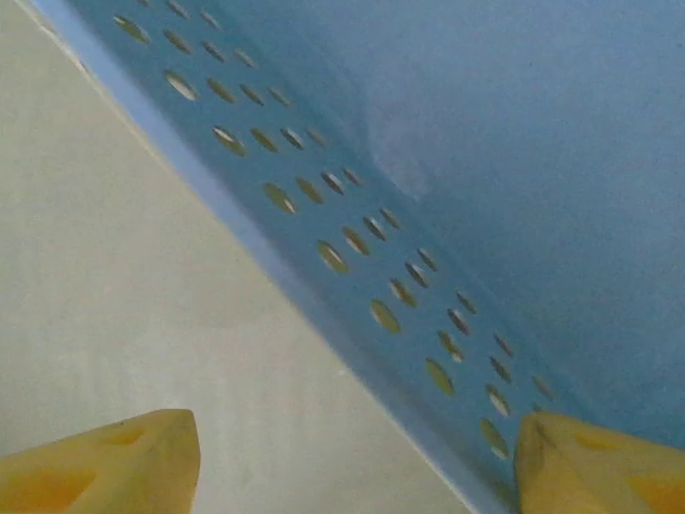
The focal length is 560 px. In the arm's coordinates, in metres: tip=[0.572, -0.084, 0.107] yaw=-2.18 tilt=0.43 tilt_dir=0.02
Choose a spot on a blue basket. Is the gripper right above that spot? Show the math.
Blue basket: at (498, 129)
Spot straight below the gripper: (424, 315)
Gap right in the image ≈ 0.021 m
Gap up in the image ≈ 0.056 m
Image right, in the arm's axes = (cos(yaw), sin(yaw)) = (cos(-2.18), sin(-2.18)) = (-0.572, -0.820)
Image up, in the arm's axes = (-sin(yaw), cos(yaw)) = (0.820, -0.572)
Move = gap right * image right + gap up * image up = 0.021 * (-0.572, -0.820) + 0.056 * (0.820, -0.572) = (0.034, -0.049) m
Target = tip + move = (0.572, -0.084) + (0.034, -0.049) = (0.606, -0.133) m
Distance to move = sqrt(0.034^2 + (-0.049)^2) = 0.060 m
Lined up (within 0.02 m)? 0.060 >= 0.02, so no
